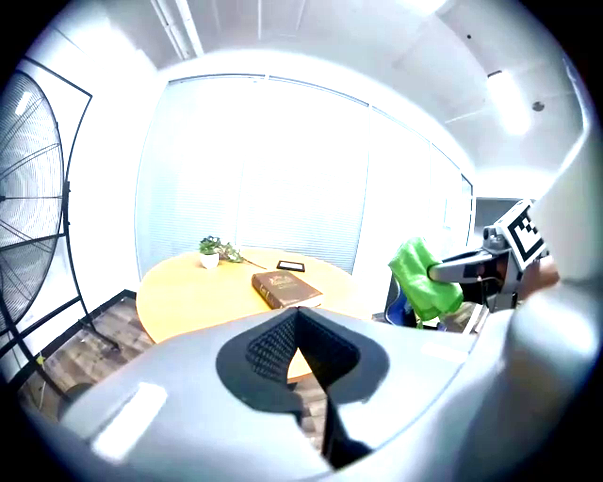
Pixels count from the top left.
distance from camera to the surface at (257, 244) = 44 in
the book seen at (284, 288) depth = 17 in
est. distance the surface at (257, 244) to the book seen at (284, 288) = 30 in
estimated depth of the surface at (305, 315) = 4 in
